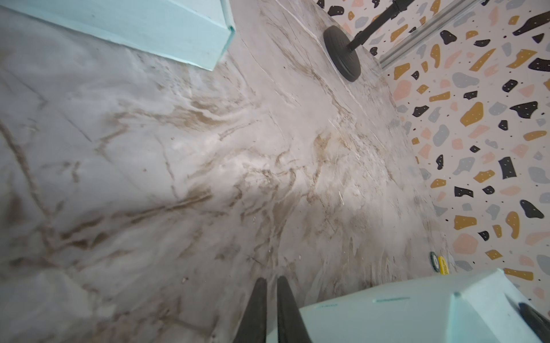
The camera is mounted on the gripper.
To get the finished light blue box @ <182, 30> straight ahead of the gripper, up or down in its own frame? In gripper coordinates, the vertical direction toward the finished light blue box @ <182, 30> is up.
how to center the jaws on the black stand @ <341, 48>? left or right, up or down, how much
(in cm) The offset is 14.4 centimetres to the right and 13.6 centimetres up.
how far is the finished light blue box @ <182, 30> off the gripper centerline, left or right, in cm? 6.2 centimetres to the left, approximately.
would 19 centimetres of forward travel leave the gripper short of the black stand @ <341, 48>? yep
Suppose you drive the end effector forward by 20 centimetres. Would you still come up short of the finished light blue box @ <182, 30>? nope
